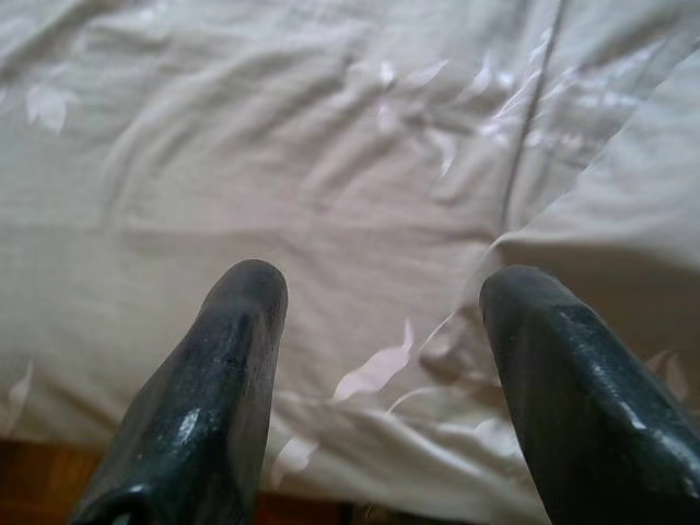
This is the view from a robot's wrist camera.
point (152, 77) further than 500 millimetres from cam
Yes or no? No
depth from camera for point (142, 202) 294 millimetres
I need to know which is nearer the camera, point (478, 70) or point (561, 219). Point (561, 219)
